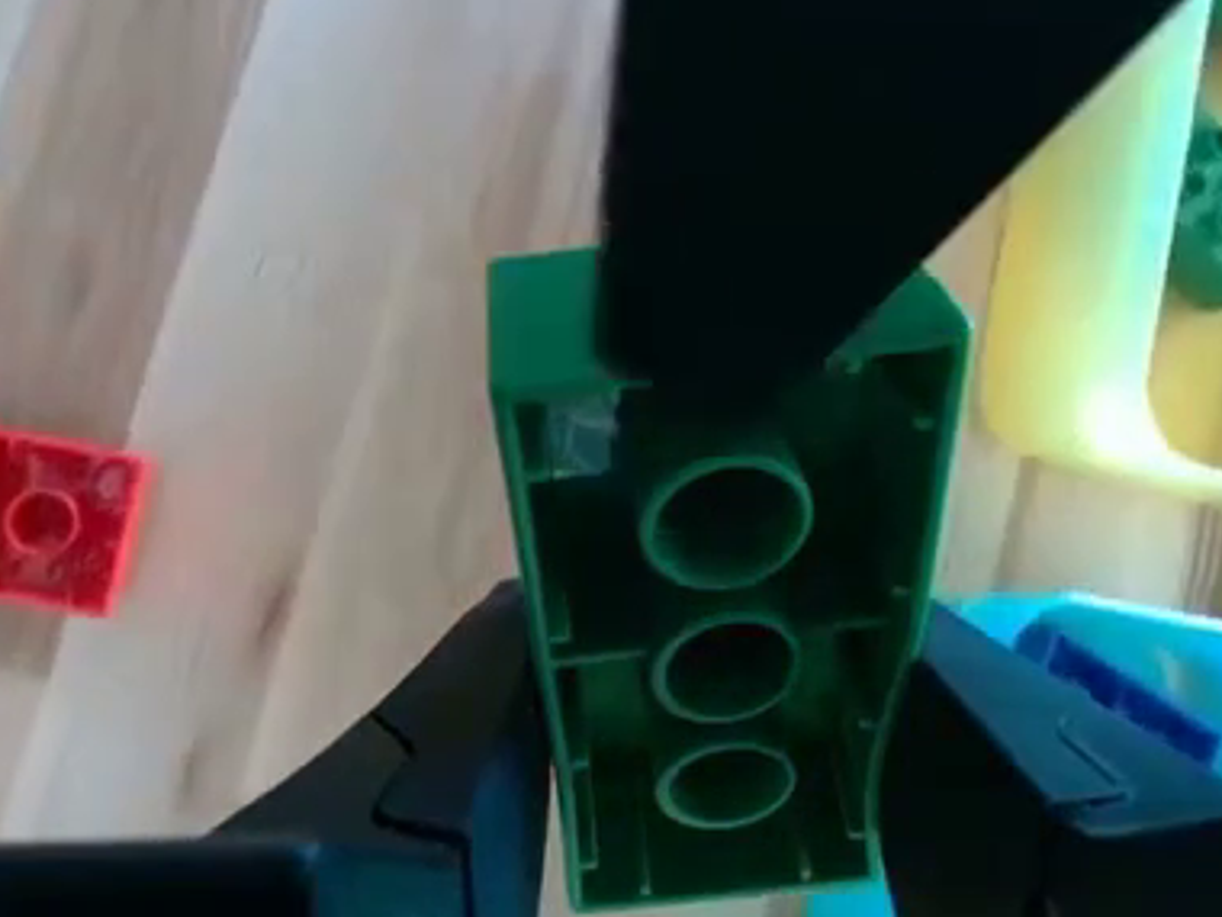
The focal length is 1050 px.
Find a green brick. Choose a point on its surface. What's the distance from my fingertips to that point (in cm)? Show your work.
Where the fingertips would meet: at (698, 625), depth: about 10.9 cm
Green brick: at (728, 590), depth: about 8.4 cm
Ahead = object depth - fingertip depth = 8.4 - 10.9 = -2.5 cm
Right of the fingertips: about 0.0 cm
Down from the fingertips: about -0.7 cm
Distance = sqrt(ahead^2 + right^2 + down^2) = sqrt((-2.5)^2 + 0.0^2 + (-0.7)^2) = 2.6 cm
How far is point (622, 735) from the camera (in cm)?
9.8
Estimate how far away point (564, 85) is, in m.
0.26
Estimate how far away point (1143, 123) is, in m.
0.25
